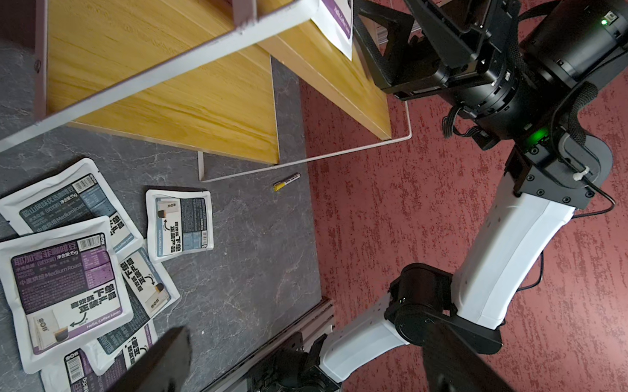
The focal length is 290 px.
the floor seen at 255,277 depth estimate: 0.616m
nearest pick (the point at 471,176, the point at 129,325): the point at 129,325
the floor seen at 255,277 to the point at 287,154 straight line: 0.327m
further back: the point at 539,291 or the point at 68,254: the point at 539,291
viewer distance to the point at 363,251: 0.888m
